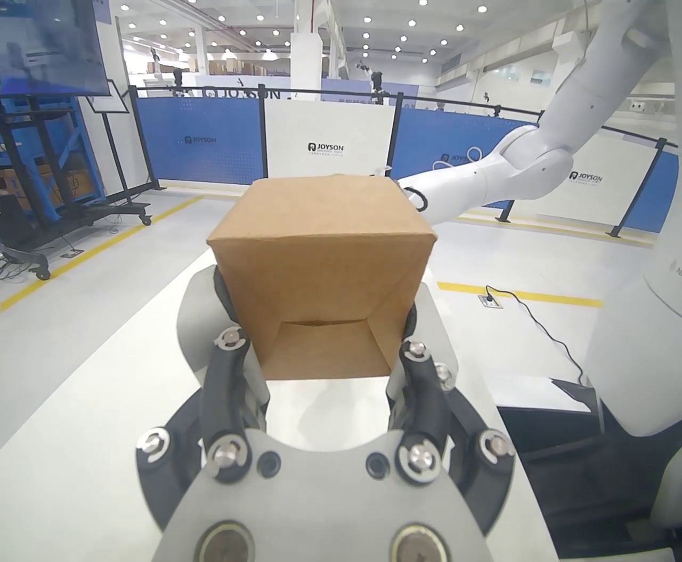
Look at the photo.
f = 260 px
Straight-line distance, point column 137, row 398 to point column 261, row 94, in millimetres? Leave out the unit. 3199
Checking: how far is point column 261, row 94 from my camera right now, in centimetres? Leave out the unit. 262.3
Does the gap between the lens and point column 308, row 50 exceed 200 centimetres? yes
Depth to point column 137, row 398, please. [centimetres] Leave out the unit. 31.2
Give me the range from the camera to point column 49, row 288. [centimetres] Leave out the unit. 144.0
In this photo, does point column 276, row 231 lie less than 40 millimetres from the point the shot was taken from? no
